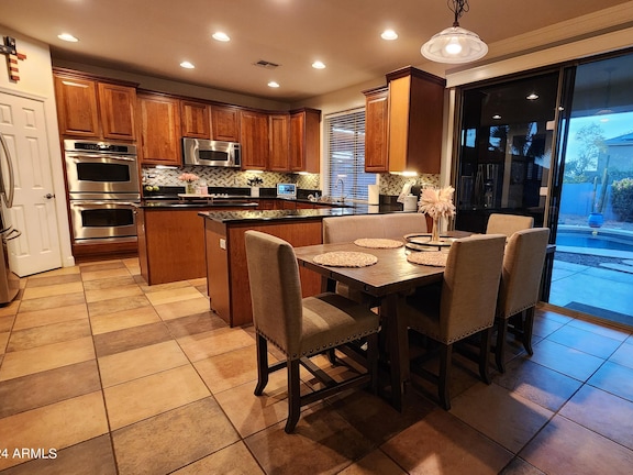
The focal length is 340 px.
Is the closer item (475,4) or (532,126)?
(475,4)

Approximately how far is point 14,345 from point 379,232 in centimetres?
282

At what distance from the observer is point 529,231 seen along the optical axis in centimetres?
199

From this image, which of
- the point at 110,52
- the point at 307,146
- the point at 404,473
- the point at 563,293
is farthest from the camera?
the point at 307,146

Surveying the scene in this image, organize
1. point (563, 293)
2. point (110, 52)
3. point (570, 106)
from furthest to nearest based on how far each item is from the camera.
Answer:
1. point (110, 52)
2. point (563, 293)
3. point (570, 106)

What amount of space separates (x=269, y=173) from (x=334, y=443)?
5.71m

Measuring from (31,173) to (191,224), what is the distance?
6.56ft

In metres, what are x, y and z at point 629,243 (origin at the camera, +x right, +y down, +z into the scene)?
(2.96, 0.06, 3.08)

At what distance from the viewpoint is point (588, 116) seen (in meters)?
3.03

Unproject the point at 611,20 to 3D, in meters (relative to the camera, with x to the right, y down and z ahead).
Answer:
(2.40, -1.76, 2.65)

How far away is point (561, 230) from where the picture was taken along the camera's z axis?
10.7 ft

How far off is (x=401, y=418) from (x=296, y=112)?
17.7ft

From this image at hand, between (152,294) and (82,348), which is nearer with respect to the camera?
(82,348)

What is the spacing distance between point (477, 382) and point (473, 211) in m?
2.45

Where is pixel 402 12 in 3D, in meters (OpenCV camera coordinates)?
(0.74, -1.93, 2.87)

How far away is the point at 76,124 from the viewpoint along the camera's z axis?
4504 millimetres

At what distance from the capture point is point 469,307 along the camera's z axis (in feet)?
5.80

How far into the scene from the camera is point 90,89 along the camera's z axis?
4.54m

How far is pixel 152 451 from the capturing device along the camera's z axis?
1526 mm

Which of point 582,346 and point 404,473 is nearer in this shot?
point 404,473

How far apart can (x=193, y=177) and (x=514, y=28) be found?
4.33m

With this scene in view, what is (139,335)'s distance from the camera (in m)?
2.66

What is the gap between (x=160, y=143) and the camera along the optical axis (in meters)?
5.24
